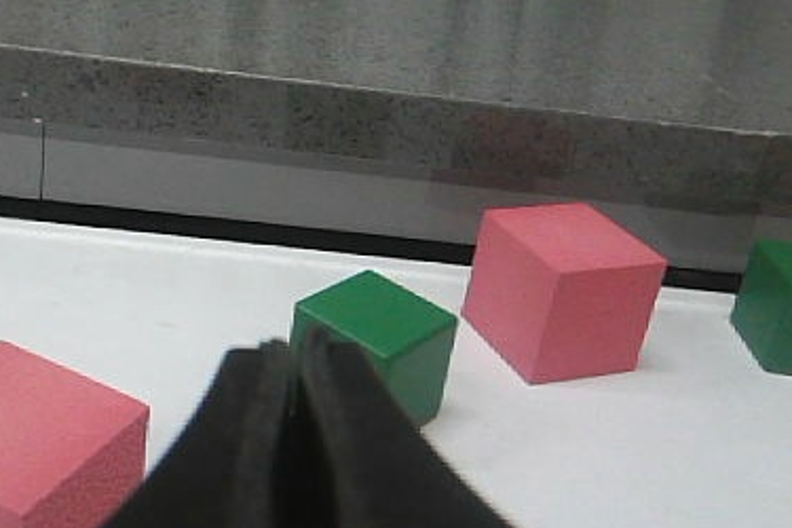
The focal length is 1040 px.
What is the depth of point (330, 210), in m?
0.562
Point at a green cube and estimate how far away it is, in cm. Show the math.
Location: (404, 334)
Endpoints: (308, 297), (444, 374)
Size in the image = √((444 − 308)² + (374 − 297)²) = 156 px
Real size ≈ 6.3 cm
Depth = focal length × real size / size in the image = 1040 × 6.3 / 156 = 42.0 cm
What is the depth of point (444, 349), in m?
0.421
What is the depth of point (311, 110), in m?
0.527
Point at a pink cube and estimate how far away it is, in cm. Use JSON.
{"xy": [9, 457], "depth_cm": 29.8}
